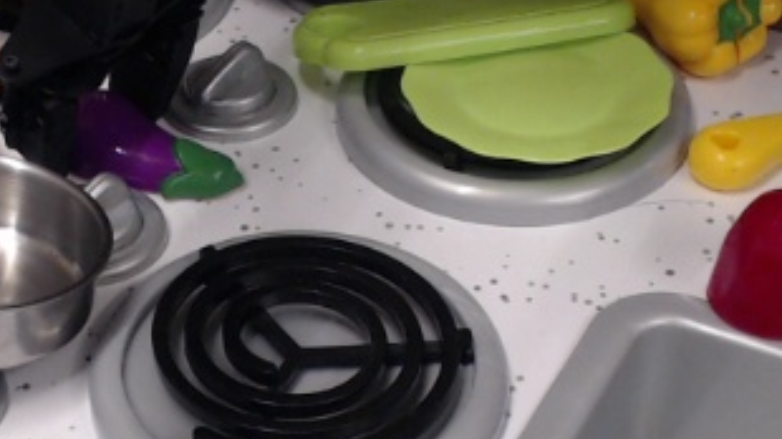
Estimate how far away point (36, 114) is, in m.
0.536
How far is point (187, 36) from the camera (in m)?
0.568
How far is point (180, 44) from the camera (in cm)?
56.8
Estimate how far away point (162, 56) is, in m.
0.576
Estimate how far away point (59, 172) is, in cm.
57.1
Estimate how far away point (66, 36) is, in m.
0.529
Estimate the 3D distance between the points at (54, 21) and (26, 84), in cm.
2.4
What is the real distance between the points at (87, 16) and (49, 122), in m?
0.039
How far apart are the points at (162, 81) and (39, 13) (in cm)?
6.8
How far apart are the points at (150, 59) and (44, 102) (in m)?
0.068
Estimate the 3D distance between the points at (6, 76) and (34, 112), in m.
0.024
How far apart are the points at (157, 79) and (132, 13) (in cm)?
5.8
